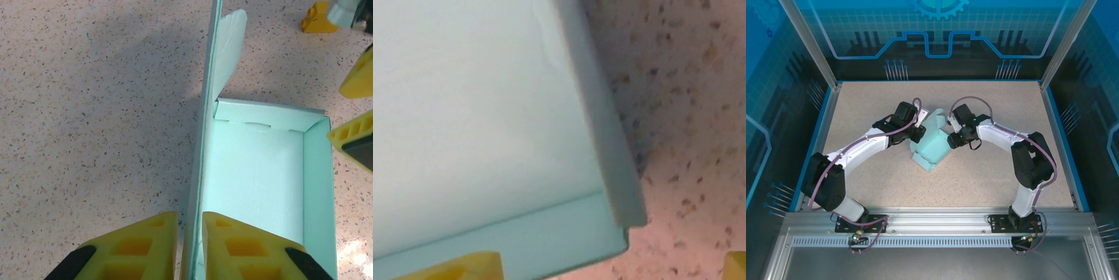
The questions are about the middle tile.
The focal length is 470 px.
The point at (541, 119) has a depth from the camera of fourteen centimetres.
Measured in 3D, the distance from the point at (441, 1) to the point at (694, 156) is nine centimetres.
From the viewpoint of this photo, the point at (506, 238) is fourteen centimetres away.
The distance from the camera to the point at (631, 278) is fifteen centimetres.
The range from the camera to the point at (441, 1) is fourteen centimetres.
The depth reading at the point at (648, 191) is fourteen centimetres.
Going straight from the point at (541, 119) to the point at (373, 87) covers five centimetres.
